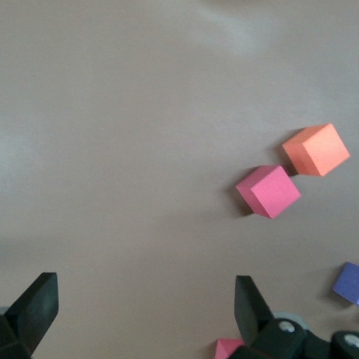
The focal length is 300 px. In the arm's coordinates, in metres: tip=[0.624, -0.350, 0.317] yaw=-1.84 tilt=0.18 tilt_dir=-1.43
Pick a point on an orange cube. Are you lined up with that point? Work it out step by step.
Orange cube: at (315, 149)
Spot straight below the gripper: (127, 211)
Offset right in the picture ≈ 0.290 m
Offset up in the picture ≈ 0.093 m
Picture right, in the arm's axes = (cos(yaw), sin(yaw)) = (cos(-1.84), sin(-1.84)) = (-0.266, -0.964)
Picture up, in the arm's axes = (-sin(yaw), cos(yaw)) = (0.964, -0.266)
Move = offset right * picture right + offset up * picture up = 0.290 * (-0.266, -0.964) + 0.093 * (0.964, -0.266) = (0.013, -0.304) m
Target = tip + move = (0.624, -0.350) + (0.013, -0.304) = (0.637, -0.654) m
Distance to move = sqrt(0.013^2 + (-0.304)^2) = 0.304 m
Lined up (within 0.02 m)? 0.304 >= 0.02, so no
